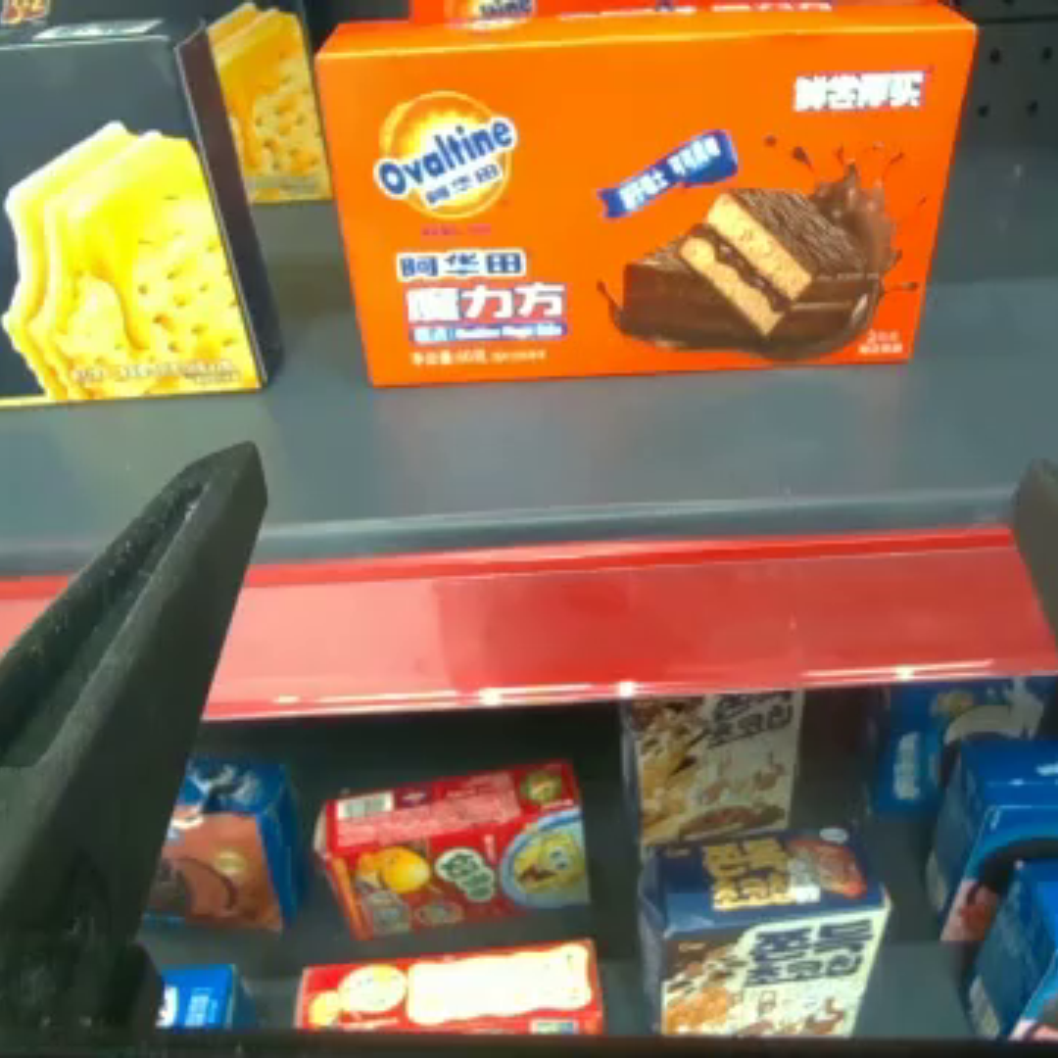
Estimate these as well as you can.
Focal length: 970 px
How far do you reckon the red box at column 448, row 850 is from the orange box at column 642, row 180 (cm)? 35.6
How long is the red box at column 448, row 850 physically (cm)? 13.3
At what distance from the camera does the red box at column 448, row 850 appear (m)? 0.496
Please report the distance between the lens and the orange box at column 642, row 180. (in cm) 26.0
